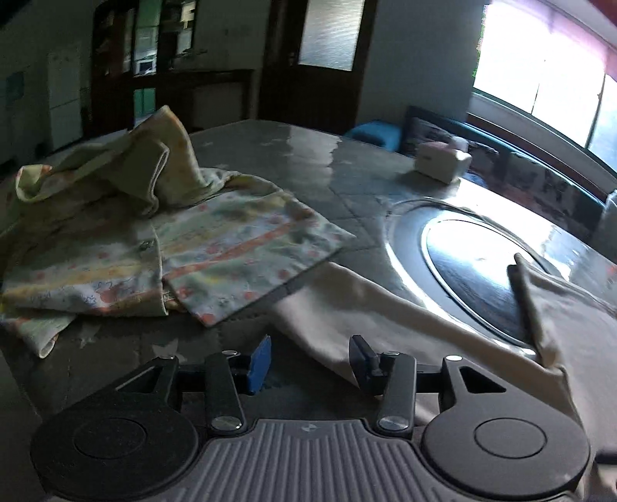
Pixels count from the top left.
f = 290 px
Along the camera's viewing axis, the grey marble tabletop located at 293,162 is 38cm out.
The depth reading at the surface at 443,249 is 27cm.
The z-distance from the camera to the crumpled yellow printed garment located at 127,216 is 21cm.
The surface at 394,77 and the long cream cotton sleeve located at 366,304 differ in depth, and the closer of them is the long cream cotton sleeve located at 366,304.
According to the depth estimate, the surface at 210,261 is 19cm from the camera.
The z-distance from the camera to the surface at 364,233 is 27cm.
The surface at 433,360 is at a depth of 16cm.
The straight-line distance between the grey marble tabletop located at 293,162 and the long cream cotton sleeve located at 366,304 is 27cm.
